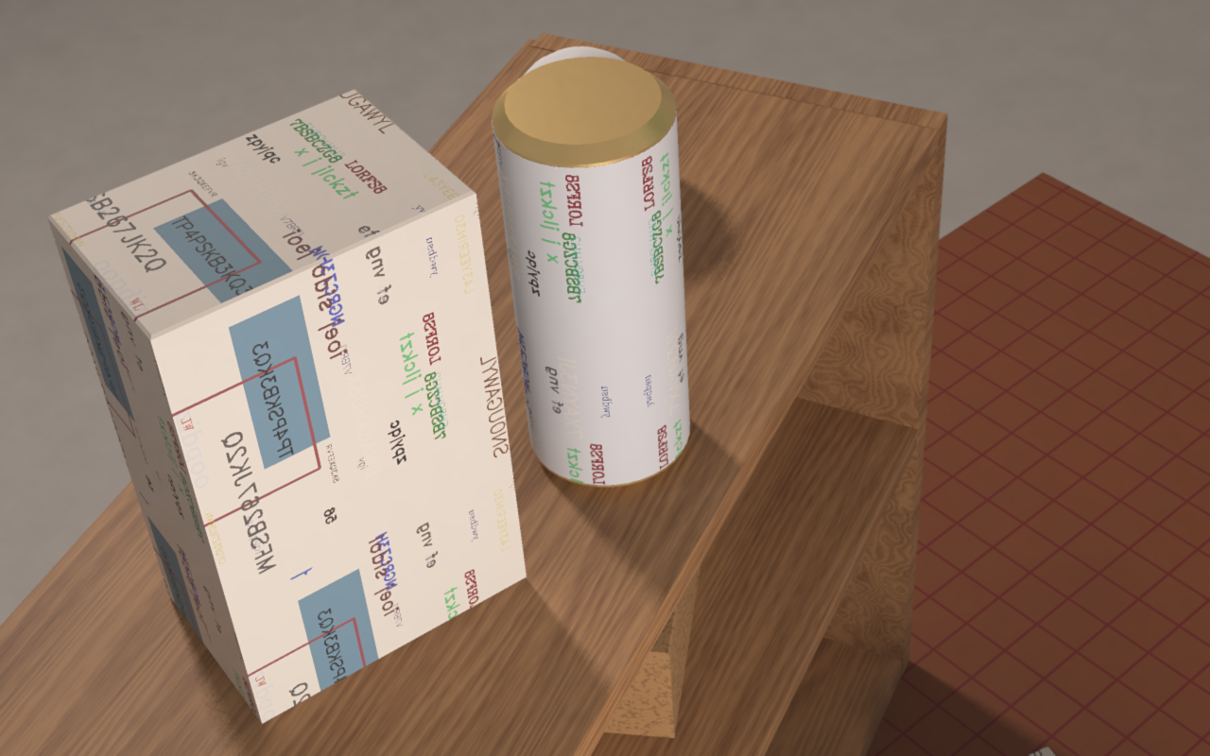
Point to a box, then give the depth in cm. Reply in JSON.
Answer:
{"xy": [303, 391], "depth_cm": 48.6}

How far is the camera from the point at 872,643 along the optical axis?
3.173 ft

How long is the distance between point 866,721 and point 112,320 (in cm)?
55.9

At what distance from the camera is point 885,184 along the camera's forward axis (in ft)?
2.37

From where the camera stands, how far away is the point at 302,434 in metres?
0.49

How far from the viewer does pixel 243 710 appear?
1.807 ft

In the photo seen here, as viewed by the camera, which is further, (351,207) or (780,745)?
(780,745)

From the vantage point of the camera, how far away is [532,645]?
0.56 m

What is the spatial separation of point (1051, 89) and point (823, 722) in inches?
71.70

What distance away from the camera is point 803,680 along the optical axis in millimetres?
960

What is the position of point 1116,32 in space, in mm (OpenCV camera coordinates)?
(730, -493, 2692)

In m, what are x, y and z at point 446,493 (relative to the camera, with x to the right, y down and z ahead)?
(-0.045, 0.033, 0.540)

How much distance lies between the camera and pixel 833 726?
93.8cm

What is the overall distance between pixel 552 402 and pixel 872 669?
430mm

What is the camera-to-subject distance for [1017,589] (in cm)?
101.2

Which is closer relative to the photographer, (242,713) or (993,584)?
(242,713)

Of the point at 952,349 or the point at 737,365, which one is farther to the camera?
the point at 952,349

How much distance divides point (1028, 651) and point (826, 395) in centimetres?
21.0
